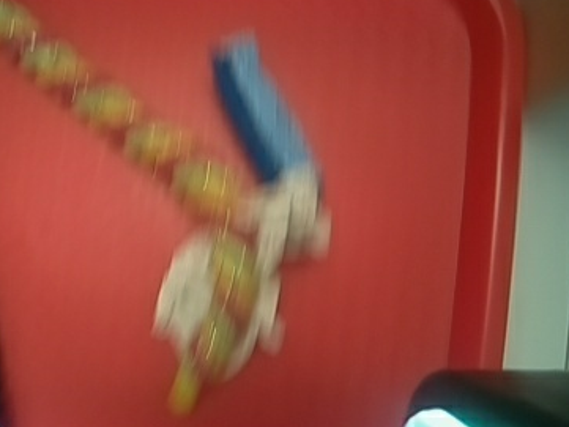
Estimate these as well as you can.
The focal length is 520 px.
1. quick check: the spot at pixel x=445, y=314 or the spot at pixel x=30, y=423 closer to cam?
the spot at pixel x=30, y=423
